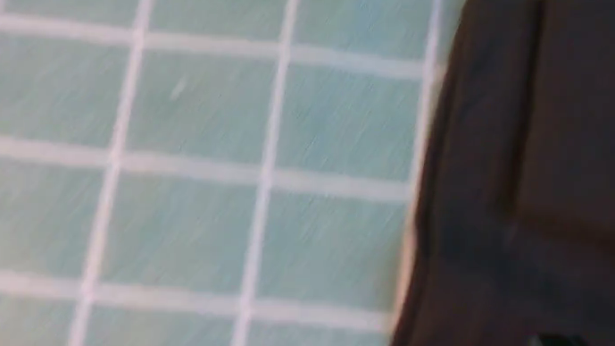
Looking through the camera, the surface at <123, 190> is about 10 in away.
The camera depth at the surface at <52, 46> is 11 in.
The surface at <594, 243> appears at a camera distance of 9 in.
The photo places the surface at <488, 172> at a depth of 10 in.
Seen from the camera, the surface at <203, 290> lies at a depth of 10 in.
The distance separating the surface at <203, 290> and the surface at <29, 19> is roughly 4 in.
